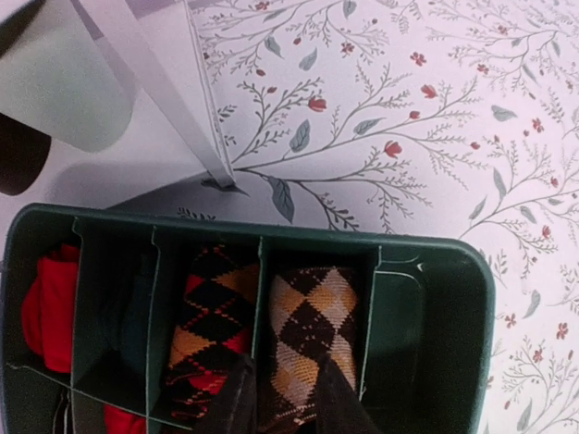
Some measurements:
The spot at pixel [231, 93] vs the brown-and-tan argyle roll located at [315, 315]: is the first one farther from the camera?
yep
Say how far the brown-and-tan argyle roll located at [315, 315] is from the spot at pixel [412, 315].
9.9 cm
What's the depth to the red sock located at [45, 305]?
16.3 cm
For this image, determine the depth of the spot at pixel [271, 116].
25.8 cm
Work out how far the spot at pixel [264, 396] is from the camera's viewpoint.
14.1 cm
